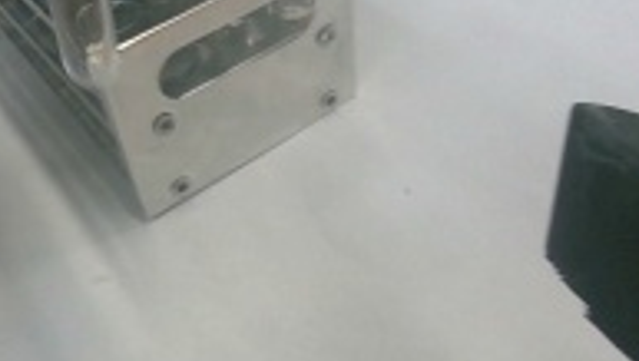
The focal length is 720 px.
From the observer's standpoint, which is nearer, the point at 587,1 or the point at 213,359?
the point at 213,359

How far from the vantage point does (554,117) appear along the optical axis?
0.282 m

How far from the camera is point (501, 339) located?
22.2cm

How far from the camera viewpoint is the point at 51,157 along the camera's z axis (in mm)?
290

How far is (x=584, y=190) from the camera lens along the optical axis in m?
0.093

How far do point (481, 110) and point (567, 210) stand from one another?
7.72 inches

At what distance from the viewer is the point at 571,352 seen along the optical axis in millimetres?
217

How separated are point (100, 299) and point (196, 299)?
3.4 centimetres

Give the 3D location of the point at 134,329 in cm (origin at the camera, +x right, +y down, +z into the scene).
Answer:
(-6.1, 4.9, 23.1)

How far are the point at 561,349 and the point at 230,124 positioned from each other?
0.421ft

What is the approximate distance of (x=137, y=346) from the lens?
0.227 meters

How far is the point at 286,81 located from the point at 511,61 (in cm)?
9.9

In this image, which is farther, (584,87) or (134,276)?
(584,87)

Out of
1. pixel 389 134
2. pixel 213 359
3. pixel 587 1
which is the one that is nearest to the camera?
pixel 213 359

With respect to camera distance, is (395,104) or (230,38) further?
(395,104)

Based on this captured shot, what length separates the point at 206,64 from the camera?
243 mm

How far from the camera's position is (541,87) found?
294mm

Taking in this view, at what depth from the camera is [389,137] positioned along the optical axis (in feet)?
0.926

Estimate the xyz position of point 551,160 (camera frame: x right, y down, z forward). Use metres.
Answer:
(0.081, -0.007, 0.268)

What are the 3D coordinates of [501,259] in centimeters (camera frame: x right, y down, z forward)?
(5.7, 2.5, 24.0)

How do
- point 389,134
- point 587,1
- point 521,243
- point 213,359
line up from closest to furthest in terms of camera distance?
point 213,359 → point 521,243 → point 389,134 → point 587,1

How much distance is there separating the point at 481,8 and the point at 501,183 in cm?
10.6

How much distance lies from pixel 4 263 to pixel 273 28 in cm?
13.1
